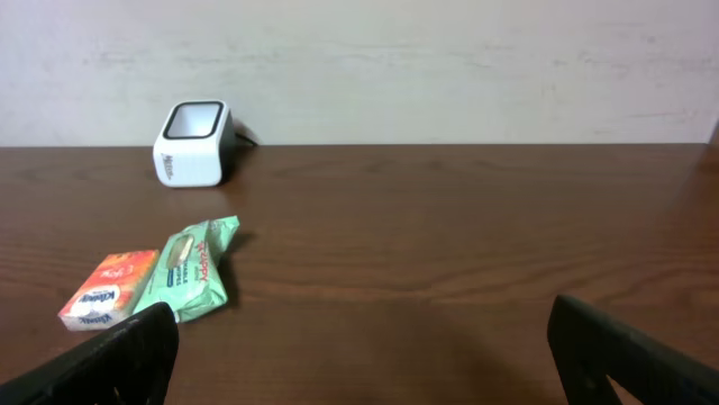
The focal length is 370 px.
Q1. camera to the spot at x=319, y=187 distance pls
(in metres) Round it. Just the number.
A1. 0.49

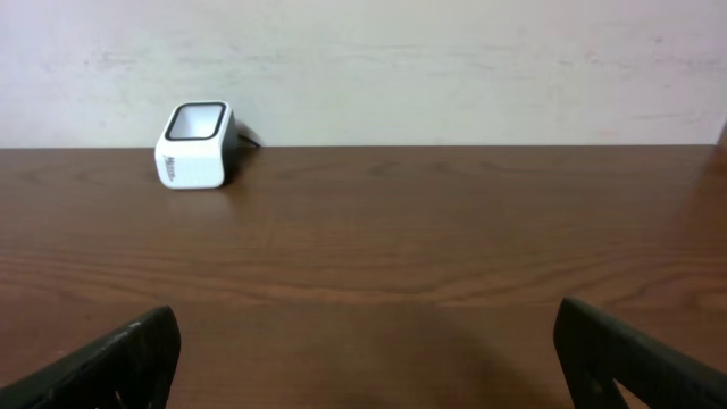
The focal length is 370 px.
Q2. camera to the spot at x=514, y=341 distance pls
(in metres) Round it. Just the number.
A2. 0.27

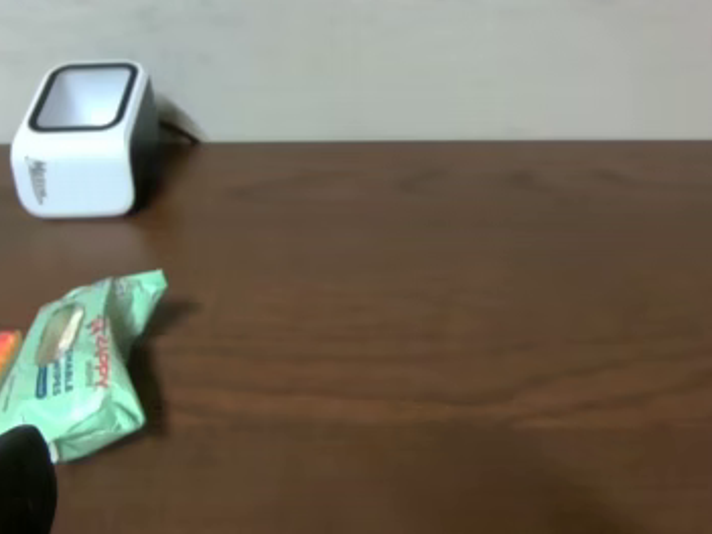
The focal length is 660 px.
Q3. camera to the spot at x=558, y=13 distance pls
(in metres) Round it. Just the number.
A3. 0.54

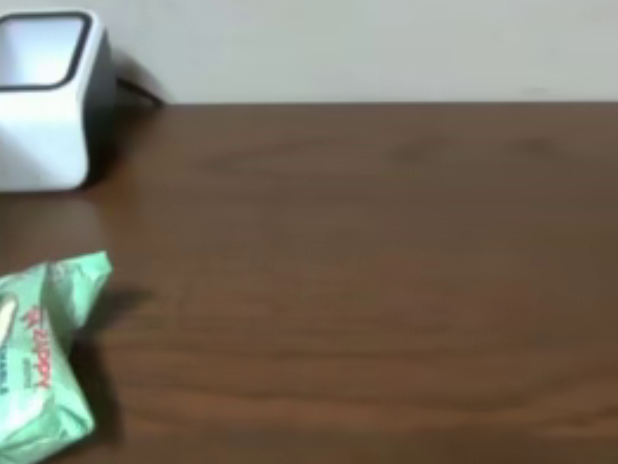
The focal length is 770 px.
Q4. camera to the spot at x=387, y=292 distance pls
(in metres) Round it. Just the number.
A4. 0.39

